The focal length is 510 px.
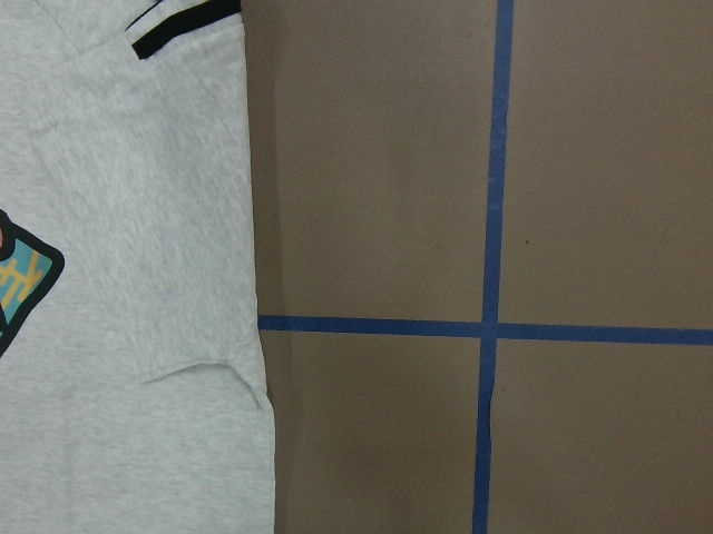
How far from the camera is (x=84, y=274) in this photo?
0.339 metres

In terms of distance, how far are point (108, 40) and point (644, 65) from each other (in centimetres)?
33.7

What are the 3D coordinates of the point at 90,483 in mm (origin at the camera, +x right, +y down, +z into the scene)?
(-182, 148, 349)

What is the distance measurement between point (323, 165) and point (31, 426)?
0.872 ft

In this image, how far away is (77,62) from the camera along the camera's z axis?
0.329 metres

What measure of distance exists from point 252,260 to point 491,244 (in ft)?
0.497

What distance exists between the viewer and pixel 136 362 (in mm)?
339

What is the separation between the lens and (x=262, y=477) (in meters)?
0.342

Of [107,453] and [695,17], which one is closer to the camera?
[695,17]

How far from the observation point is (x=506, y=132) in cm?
32.1

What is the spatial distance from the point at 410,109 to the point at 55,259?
0.253 m

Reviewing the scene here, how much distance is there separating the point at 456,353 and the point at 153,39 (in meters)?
0.267

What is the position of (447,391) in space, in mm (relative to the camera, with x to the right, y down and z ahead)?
(58, 81, 333)

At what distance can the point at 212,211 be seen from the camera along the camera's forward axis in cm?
32.1

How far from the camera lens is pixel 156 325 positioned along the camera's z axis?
0.337m

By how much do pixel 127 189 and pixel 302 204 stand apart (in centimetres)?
11.4

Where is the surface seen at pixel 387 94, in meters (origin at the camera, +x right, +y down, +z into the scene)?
(0.018, -0.108, 0.324)

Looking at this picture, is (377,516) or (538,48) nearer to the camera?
(538,48)

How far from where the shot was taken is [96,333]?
13.48 inches

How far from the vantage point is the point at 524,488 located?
1.097 feet
